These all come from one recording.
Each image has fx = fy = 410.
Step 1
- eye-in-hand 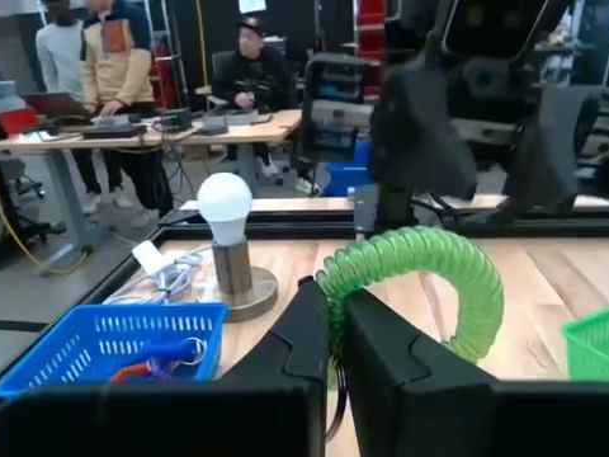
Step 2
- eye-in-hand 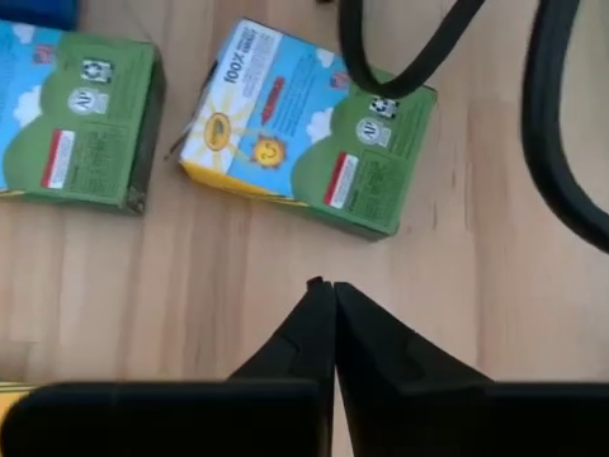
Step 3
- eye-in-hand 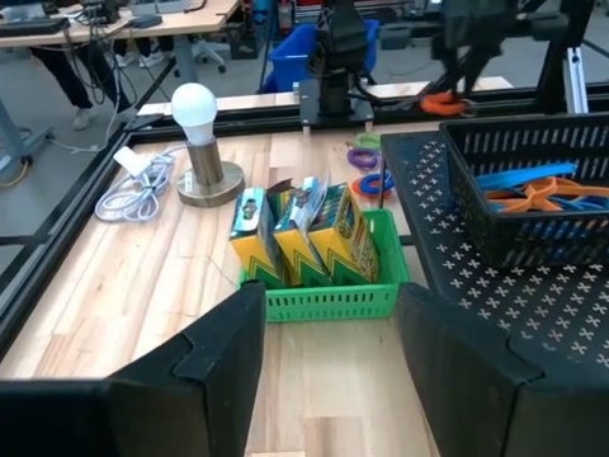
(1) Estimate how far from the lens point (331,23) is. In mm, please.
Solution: 611 mm
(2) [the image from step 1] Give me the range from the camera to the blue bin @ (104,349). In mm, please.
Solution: 396 mm
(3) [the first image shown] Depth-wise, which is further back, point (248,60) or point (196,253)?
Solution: point (248,60)
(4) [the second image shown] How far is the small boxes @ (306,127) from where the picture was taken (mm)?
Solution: 178 mm
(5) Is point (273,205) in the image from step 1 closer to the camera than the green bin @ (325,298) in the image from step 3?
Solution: no
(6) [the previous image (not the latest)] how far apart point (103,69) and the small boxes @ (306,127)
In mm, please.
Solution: 88 mm
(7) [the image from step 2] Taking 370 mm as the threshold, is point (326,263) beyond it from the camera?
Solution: no
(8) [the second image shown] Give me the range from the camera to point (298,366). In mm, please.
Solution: 63 mm
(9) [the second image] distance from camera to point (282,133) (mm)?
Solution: 176 mm
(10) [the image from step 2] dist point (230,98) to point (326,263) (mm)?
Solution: 86 mm
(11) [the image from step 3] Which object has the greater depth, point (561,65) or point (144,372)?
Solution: point (561,65)
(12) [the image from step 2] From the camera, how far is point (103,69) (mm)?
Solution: 170 mm
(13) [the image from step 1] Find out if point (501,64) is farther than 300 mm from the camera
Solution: no
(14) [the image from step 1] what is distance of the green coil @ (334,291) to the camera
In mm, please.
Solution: 98 mm
